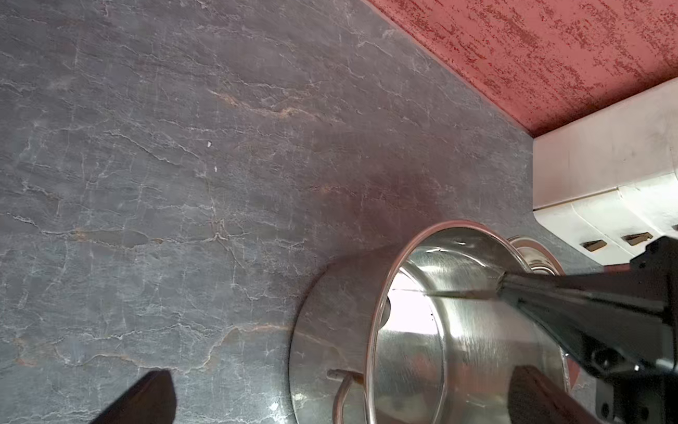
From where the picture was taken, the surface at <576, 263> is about 0.76 meters away.
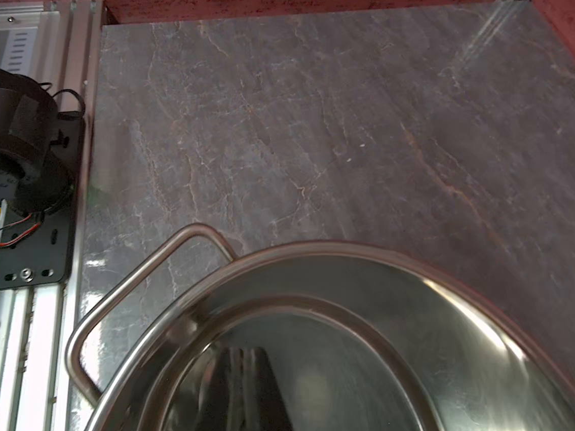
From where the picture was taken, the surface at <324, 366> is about 0.34 meters away.
